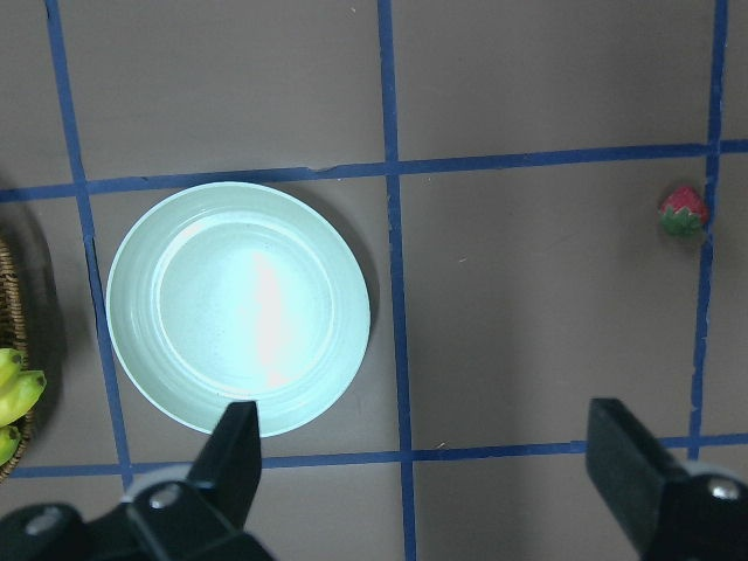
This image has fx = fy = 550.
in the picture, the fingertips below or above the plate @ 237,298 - below
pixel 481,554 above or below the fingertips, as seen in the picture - below
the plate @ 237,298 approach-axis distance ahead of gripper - 26.5 centimeters
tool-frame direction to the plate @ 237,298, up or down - down
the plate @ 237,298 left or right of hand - left
